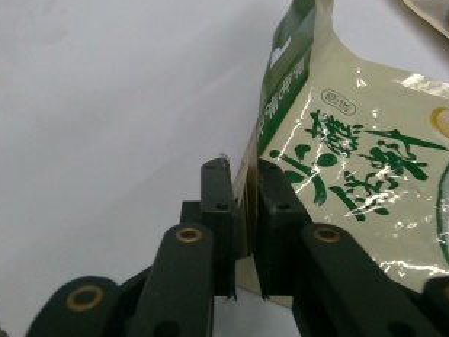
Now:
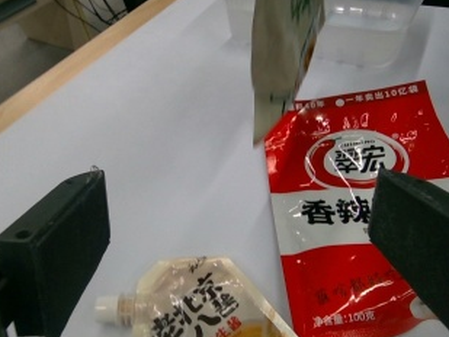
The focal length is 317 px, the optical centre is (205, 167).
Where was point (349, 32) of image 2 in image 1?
out of view
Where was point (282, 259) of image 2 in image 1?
out of view
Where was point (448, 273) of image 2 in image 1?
on the gripper
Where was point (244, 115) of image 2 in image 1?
out of view
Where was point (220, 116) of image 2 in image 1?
out of view
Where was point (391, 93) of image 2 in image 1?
out of view
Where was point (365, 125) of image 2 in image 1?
out of view
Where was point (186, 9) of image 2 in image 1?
out of view
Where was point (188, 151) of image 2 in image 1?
out of view
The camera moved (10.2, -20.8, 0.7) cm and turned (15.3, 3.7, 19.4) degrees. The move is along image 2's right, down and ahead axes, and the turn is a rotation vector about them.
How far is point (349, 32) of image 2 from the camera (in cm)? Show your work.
Match in image 1: out of view, so can't triangulate
Estimated depth ≈ 35.4 cm
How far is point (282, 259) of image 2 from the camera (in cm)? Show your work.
Match in image 1: out of view, so can't triangulate
Estimated depth ≈ 23.5 cm
